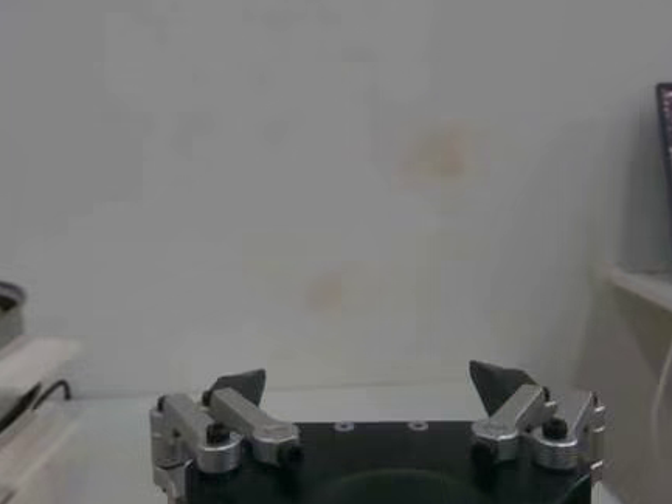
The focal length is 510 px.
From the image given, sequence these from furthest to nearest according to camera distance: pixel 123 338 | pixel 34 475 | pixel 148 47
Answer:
pixel 123 338 > pixel 148 47 > pixel 34 475

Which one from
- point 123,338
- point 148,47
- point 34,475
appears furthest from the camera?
point 123,338

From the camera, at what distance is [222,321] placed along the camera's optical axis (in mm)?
704

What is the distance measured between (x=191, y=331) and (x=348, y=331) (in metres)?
0.216

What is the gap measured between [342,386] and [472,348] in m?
0.195

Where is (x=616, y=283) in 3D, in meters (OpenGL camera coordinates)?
(0.391, -0.043, -0.700)

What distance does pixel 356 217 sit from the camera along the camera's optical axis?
690mm

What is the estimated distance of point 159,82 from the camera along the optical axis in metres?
0.648

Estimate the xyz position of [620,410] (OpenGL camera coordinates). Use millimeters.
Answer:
(432, -241, -762)

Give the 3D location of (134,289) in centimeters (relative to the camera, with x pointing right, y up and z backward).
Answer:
(-27.1, -5.0, -69.0)

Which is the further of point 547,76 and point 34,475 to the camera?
point 547,76

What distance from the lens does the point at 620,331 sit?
0.740 m

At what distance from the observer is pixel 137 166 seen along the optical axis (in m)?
0.663

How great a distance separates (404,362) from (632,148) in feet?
1.428

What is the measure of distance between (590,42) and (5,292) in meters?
0.732

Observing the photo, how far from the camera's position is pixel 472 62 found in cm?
66.6

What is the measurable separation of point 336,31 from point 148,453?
0.552 metres

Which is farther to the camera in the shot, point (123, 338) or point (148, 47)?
point (123, 338)

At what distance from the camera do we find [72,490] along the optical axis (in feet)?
1.677

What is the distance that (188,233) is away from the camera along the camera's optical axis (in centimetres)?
68.1

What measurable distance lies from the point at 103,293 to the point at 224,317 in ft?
0.536

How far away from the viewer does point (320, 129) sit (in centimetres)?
66.8
